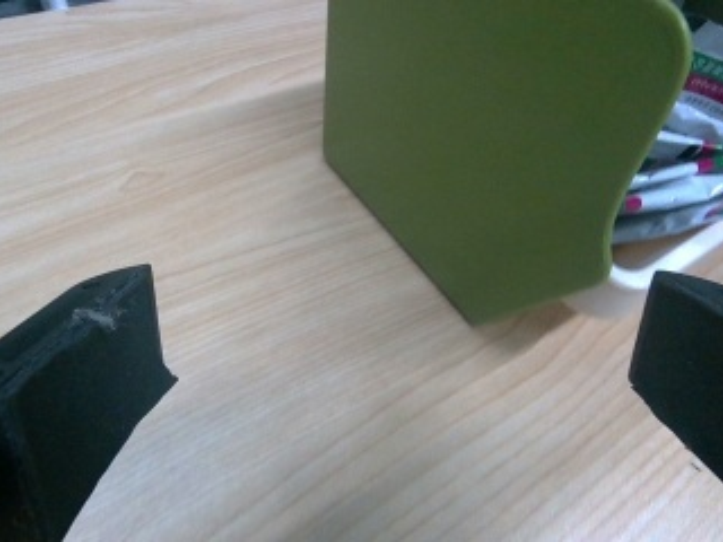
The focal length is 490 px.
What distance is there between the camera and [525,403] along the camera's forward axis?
7.15 inches

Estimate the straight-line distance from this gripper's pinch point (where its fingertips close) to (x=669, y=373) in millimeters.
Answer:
56

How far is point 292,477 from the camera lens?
6.25 inches

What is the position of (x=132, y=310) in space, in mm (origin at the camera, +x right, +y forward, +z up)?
(-37, 79, -6)

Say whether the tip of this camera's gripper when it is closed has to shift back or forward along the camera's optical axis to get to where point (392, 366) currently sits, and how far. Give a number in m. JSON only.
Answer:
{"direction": "forward", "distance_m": 0.072}

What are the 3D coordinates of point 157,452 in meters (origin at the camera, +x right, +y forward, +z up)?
(-0.067, 0.160, -0.060)

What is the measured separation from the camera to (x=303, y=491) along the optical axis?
0.514ft

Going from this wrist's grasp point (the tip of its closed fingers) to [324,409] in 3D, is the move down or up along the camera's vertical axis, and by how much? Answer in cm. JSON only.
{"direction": "down", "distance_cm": 4.2}

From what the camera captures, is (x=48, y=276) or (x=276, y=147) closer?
(x=48, y=276)

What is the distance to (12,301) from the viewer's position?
18.9cm

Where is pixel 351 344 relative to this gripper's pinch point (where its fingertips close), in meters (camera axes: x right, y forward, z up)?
(-0.011, 0.076, -0.021)

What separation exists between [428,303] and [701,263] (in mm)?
137

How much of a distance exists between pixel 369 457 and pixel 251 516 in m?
0.04

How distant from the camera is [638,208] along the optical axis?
0.514 feet

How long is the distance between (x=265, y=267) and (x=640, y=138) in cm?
14.6

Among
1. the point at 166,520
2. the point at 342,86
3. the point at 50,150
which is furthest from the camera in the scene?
the point at 50,150

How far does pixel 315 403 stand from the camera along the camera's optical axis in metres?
0.17

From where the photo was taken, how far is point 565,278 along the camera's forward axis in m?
0.15

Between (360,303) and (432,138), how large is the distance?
7.1cm

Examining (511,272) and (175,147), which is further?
(175,147)

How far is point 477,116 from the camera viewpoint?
0.15m

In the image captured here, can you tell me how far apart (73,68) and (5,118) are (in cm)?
5.4

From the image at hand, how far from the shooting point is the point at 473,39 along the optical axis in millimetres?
140

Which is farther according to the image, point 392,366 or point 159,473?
point 392,366

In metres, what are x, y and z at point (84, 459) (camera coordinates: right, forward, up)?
(-0.039, 0.068, -0.027)

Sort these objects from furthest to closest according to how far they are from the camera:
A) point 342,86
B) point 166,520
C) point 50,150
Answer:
point 50,150 > point 342,86 > point 166,520

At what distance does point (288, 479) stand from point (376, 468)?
29 millimetres
